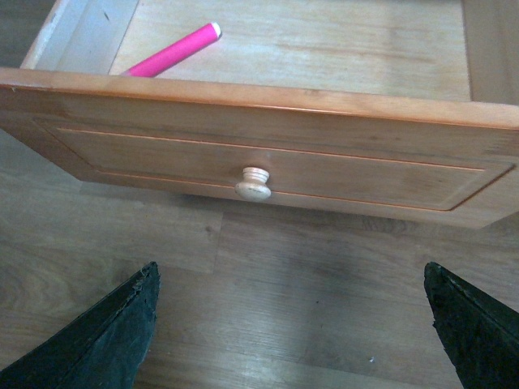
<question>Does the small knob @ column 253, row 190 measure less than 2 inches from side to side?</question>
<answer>yes</answer>
